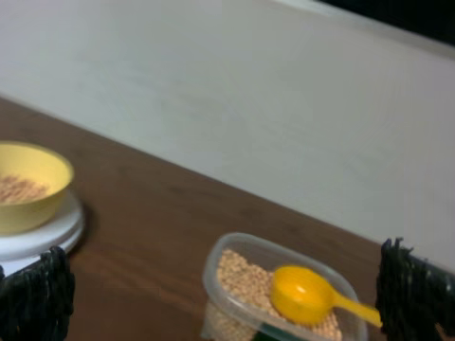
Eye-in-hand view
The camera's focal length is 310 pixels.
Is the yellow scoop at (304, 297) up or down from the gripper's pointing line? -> down
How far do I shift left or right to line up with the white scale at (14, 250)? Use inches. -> left by 7.6
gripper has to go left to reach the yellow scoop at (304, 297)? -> no
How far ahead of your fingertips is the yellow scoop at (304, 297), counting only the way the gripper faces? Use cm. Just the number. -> 14.9
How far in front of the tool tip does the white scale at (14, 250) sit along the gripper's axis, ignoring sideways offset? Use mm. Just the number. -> 155
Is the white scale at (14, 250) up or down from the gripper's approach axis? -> down
